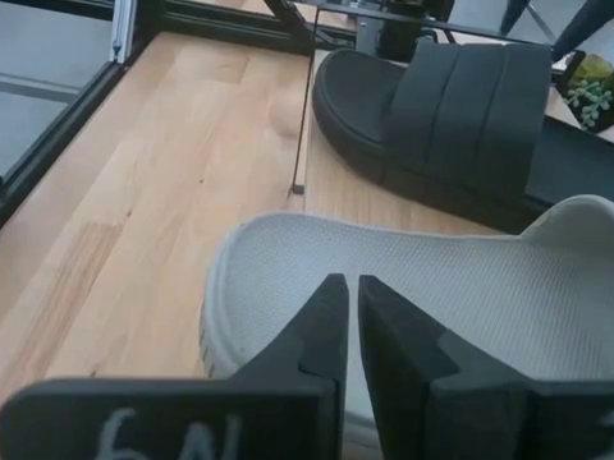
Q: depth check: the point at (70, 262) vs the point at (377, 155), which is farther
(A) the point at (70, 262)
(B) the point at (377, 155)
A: (A) the point at (70, 262)
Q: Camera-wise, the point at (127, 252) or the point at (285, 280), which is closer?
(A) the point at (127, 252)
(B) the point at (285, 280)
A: (B) the point at (285, 280)
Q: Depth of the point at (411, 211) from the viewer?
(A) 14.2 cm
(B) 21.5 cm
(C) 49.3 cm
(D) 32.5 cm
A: (B) 21.5 cm
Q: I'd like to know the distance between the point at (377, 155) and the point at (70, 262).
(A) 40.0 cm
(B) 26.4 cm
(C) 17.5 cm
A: (B) 26.4 cm
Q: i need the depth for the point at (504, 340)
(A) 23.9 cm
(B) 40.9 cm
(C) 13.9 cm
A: (C) 13.9 cm
